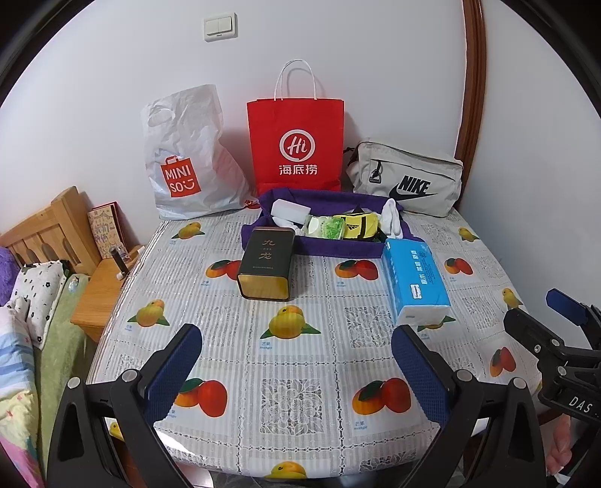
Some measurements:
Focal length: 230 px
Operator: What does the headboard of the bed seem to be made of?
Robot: The headboard seems to be made of wood.
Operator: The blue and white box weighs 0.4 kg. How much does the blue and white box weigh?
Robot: 0.4 kg
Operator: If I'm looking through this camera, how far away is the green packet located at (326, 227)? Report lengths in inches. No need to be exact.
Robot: 18
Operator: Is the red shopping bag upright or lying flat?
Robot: The red shopping bag is standing upright.
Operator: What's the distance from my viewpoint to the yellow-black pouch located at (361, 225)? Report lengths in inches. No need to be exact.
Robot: 19
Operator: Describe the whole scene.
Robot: A table with a fruit-patterned cover stands against a pale wall, with several bags at the back and a purple tray of small items in front of them. A dark book-like object with gold edges and a blue and white box are also on the table. Black robot arms reach in from the front and right, and part of a bed is visible on the left.
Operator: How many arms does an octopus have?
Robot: Eight arms
